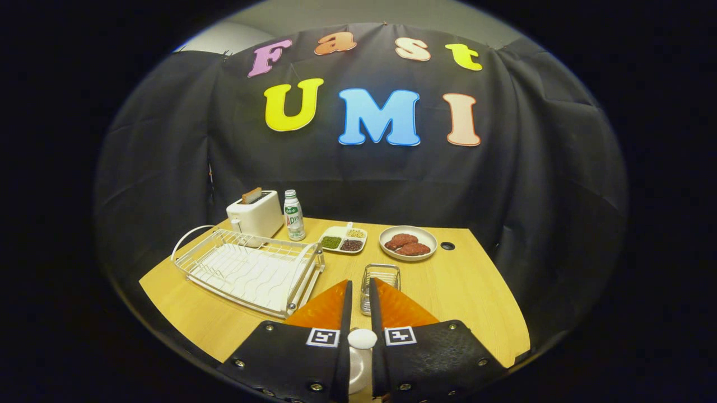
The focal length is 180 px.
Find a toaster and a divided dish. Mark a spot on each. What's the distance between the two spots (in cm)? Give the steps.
Toaster: pixel (256, 215), depth ≈ 52.9 cm
Divided dish: pixel (336, 230), depth ≈ 68.8 cm
Gap across the image ≈ 25.5 cm
Depth gap = 68.8 − 52.9 = 15.9 cm
Distance = √(gap across the image² + depth gap²) = √(25.5² + 15.9²) = 30.1 cm
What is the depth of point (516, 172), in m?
0.638
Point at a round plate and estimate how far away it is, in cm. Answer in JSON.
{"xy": [431, 238], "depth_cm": 61.6}
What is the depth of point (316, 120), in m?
0.697
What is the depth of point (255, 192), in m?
0.608
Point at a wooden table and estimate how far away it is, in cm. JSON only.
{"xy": [459, 291], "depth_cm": 38.4}
